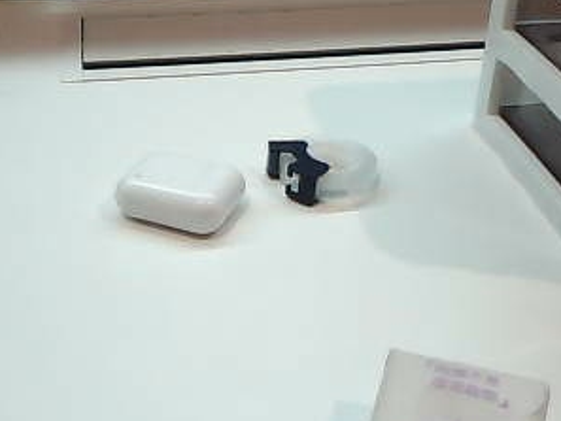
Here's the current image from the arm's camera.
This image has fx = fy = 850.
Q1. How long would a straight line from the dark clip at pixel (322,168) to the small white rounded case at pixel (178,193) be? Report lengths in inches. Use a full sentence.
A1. The small white rounded case at pixel (178,193) lies at a distance from the dark clip at pixel (322,168) of about 2.9 inches.

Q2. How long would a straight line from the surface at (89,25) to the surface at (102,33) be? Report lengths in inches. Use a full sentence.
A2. The surface at (102,33) lies at a distance from the surface at (89,25) of about 0.8 inches.

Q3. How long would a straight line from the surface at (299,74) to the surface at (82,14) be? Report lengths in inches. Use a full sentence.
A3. The surface at (82,14) lies at a distance from the surface at (299,74) of about 7.3 inches.

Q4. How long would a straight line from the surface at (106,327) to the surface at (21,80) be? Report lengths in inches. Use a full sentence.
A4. The surface at (21,80) lies at a distance from the surface at (106,327) of about 9.6 inches.

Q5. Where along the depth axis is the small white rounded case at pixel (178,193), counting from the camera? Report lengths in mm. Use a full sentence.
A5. In this image, the depth of the small white rounded case at pixel (178,193) is roughly 388 millimeters.

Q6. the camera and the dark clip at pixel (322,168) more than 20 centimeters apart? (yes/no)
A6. yes

